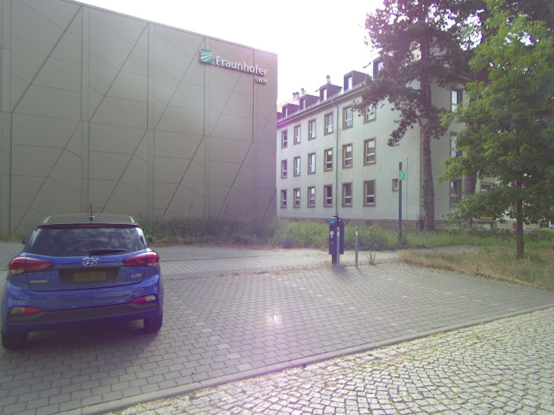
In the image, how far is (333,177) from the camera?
3520 cm

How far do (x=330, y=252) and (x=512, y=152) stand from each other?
6519 mm

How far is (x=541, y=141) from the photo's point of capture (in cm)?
1057

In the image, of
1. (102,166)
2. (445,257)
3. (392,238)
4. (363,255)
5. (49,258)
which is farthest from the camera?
(102,166)

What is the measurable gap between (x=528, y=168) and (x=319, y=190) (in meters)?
27.2

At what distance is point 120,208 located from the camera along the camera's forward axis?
16947 millimetres

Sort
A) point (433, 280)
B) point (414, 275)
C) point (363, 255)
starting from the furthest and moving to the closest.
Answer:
point (363, 255) → point (414, 275) → point (433, 280)

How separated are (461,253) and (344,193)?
76.0 feet

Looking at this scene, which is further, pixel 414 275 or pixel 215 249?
pixel 215 249

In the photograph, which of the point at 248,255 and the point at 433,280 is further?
the point at 248,255

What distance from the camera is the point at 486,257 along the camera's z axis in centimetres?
1108

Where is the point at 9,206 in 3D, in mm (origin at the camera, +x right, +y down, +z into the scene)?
(-10746, -54, 14991)

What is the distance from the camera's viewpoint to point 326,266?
32.4 feet

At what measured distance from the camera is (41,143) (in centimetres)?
1554

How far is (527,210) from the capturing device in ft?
32.6

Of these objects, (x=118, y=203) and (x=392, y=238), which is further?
(x=118, y=203)

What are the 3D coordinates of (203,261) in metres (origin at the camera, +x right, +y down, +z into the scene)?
(-2.04, 1.44, 10.25)

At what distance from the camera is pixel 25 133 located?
15.3 metres

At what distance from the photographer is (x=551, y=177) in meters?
9.44

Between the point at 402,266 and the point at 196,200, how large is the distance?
11485 millimetres

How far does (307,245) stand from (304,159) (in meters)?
26.4

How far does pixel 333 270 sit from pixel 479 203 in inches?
204

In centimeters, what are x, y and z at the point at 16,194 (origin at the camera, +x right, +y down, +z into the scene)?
(-1055, -50, 1513)
